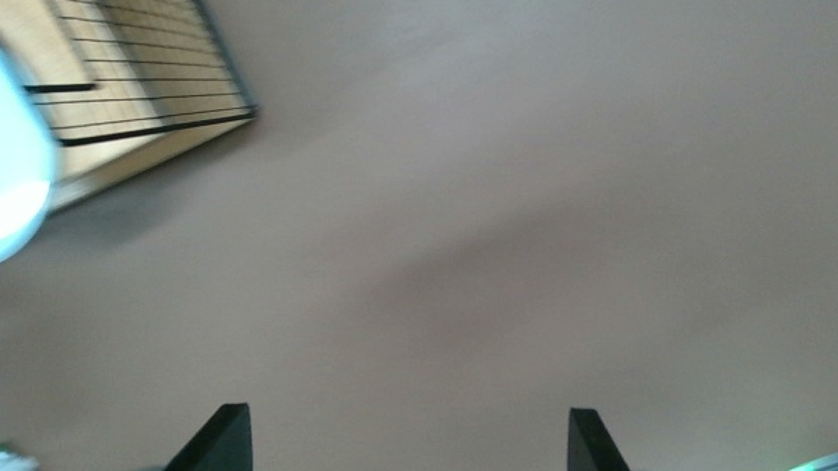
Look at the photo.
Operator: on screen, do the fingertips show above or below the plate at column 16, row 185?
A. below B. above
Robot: A
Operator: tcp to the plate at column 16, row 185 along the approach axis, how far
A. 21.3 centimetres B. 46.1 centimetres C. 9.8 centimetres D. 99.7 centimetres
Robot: A
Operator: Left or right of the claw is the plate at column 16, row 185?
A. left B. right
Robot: A
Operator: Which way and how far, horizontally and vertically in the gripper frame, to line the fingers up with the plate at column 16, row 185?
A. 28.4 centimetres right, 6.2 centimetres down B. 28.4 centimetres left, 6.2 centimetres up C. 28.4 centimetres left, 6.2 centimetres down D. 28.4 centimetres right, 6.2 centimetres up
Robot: B
